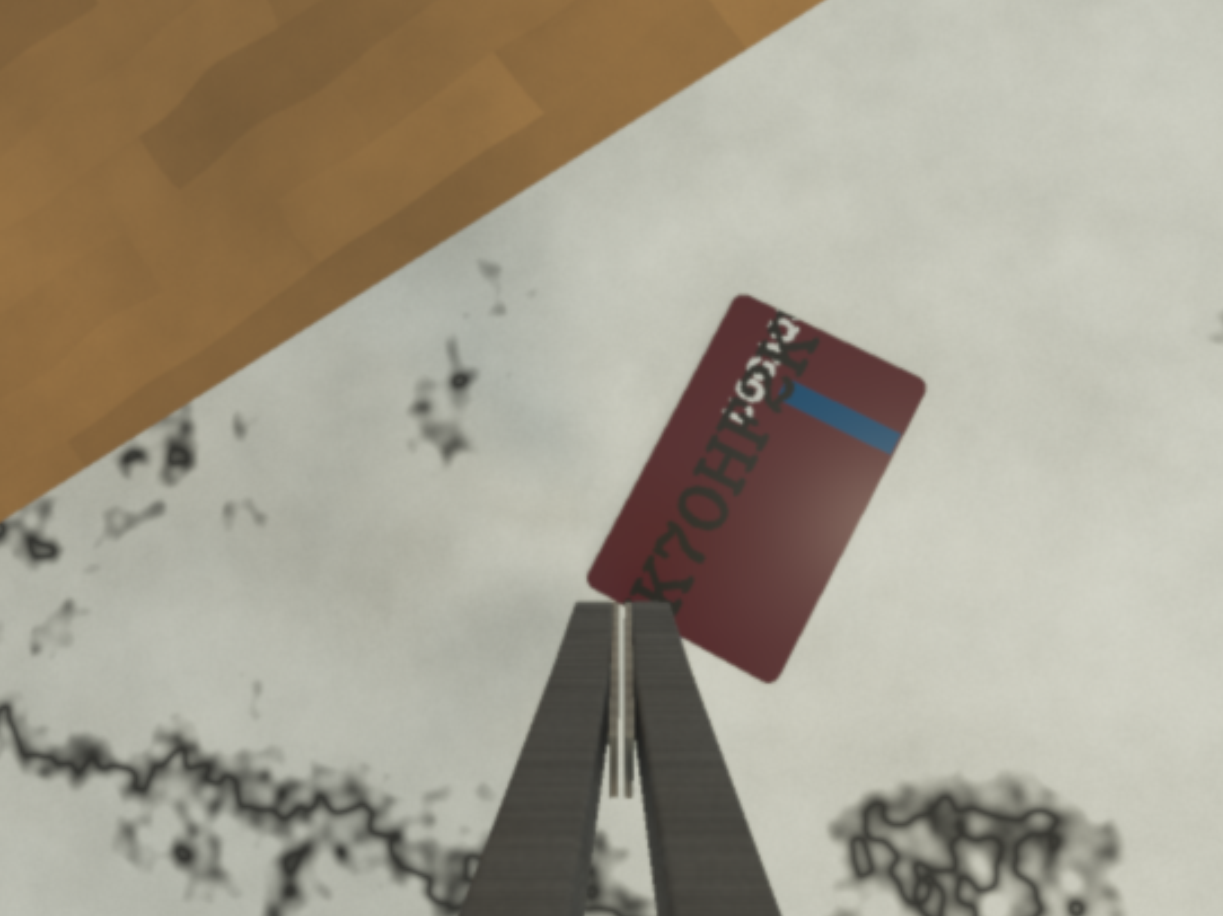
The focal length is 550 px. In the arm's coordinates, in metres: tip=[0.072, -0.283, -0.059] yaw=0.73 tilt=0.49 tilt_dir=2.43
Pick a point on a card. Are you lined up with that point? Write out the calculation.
Card: at (757, 486)
Where the gripper would land: (632, 602)
Offset right in the image: about 0.032 m
Offset up in the image: about 0.029 m
Image right, in the arm's axes = (cos(yaw), sin(yaw)) = (cos(0.73), sin(0.73)) = (0.745, 0.667)
Image up, in the arm's axes = (-sin(yaw), cos(yaw)) = (-0.667, 0.745)
Move = offset right * image right + offset up * image up = 0.032 * (0.745, 0.667) + 0.029 * (-0.667, 0.745) = (0.004, 0.043) m
Goal = tip + move = (0.072, -0.283) + (0.004, 0.043) = (0.076, -0.240) m
Length of the move = sqrt(0.004^2 + 0.043^2) = 0.043 m
Lined up (within 0.02 m)? 0.043 >= 0.02, so no
